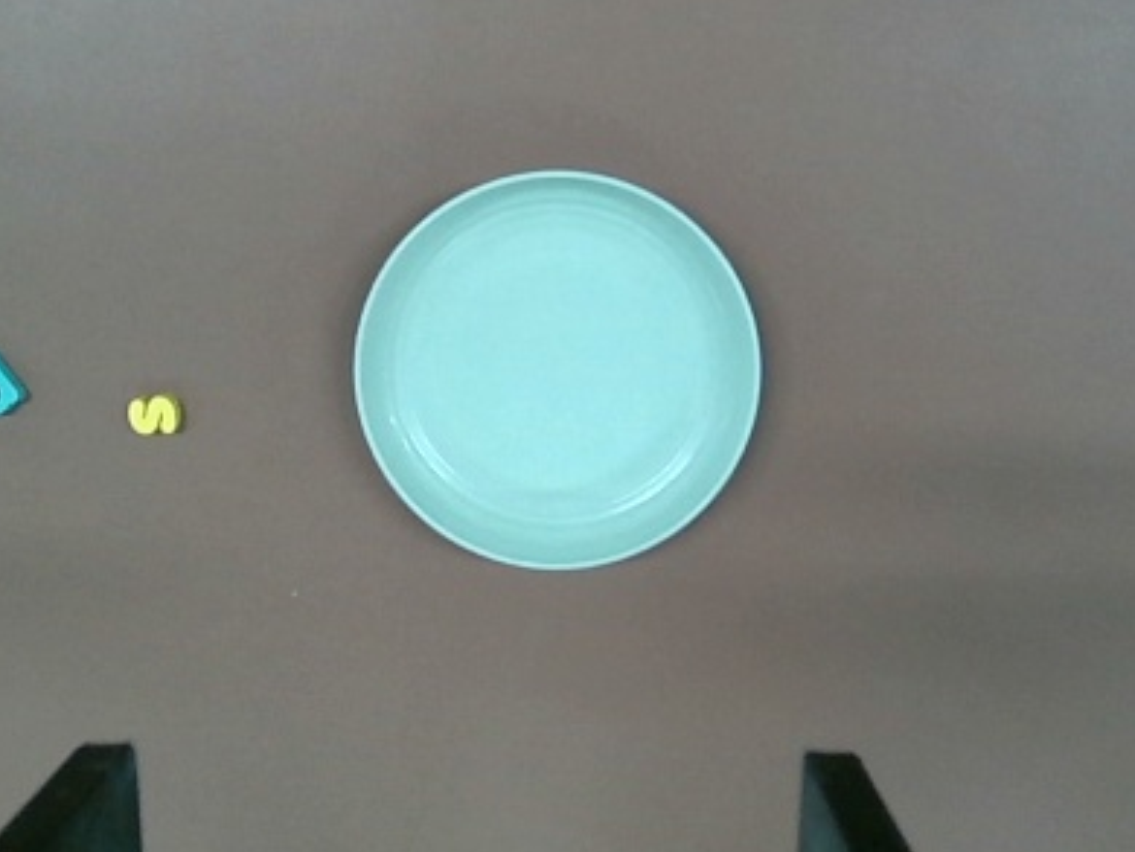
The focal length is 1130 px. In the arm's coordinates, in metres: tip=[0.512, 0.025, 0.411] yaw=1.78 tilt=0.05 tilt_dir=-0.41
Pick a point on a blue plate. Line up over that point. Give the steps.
Blue plate: pixel (557, 350)
Spot straight below the gripper: (549, 357)
Offset right in the picture ≈ 0.004 m
Offset up in the picture ≈ 0.004 m
Picture right, in the arm's axes = (cos(yaw), sin(yaw)) = (cos(1.78), sin(1.78)) = (-0.208, 0.978)
Picture up, in the arm's axes = (-sin(yaw), cos(yaw)) = (-0.978, -0.208)
Move = offset right · picture right + offset up · picture up = 0.004 · (-0.208, 0.978) + 0.004 · (-0.978, -0.208) = (-0.005, 0.003) m
Target = tip + move = (0.512, 0.025) + (-0.005, 0.003) = (0.507, 0.028) m
Distance to move = √((-0.005)² + 0.003²) = 0.006 m
Lined up to begin with (within 0.02 m)? 0.006 < 0.02, so yes
